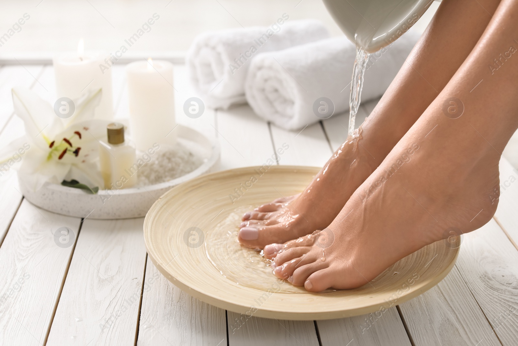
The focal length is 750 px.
Between the rolled white towel at 318,78 and the white ceramic tray at 126,196, the one that lies farther from the camera is the rolled white towel.
End to end, the white pillar candle at 151,102 spans about 10.8 cm.
Checking the white pillar candle at 151,102 against the shallow wooden dish at 240,298, the one with less depth is the shallow wooden dish.
The estimate for the length of the white ceramic tray at 126,196 is 21.6 cm.
In the real world, the longest dimension of the shallow wooden dish at 240,298 is about 27.5 cm.
The physical width of the white pillar candle at 151,102 comes out to 5.4 cm.
